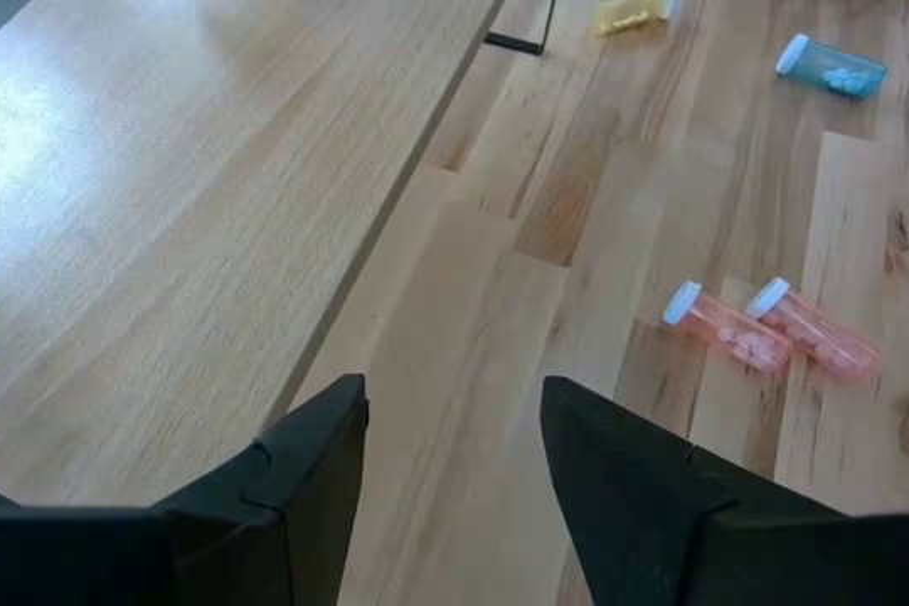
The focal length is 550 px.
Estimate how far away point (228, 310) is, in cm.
17.1
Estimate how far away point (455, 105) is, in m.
0.40
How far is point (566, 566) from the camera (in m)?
0.27
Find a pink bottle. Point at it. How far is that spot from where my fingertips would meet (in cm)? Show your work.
Where the fingertips would meet: pixel (465, 403), depth: about 11.0 cm
Pink bottle: pixel (697, 312), depth: about 31.8 cm
Ahead = object depth - fingertip depth = 31.8 - 11.0 = 20.8 cm
Right of the fingertips: about 15.6 cm
Down from the fingertips: about -1.6 cm
Distance = sqrt(ahead^2 + right^2 + down^2) = sqrt(20.8^2 + 15.6^2 + (-1.6)^2) = 26.0 cm
